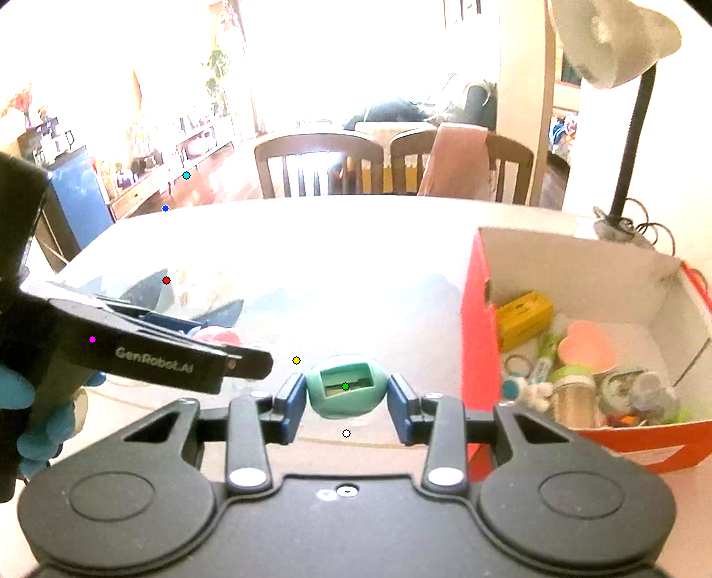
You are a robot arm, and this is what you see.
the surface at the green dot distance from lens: 128 mm
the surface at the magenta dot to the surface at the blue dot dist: 3230 mm
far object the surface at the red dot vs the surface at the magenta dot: the surface at the red dot
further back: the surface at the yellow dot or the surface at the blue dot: the surface at the blue dot
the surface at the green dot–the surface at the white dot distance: 163 mm
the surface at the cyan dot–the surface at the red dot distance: 3414 mm
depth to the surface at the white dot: 267 mm
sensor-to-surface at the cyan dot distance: 3232 mm
